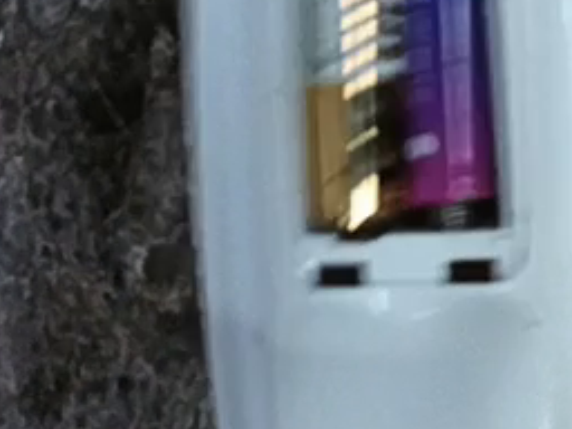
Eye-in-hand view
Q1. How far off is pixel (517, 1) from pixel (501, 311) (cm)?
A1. 3.2

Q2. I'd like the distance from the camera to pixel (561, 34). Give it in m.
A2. 0.073

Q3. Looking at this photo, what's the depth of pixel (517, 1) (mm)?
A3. 73

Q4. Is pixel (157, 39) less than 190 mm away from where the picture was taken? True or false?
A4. True

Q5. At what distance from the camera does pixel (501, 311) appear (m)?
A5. 0.075

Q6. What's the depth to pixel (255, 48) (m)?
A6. 0.080

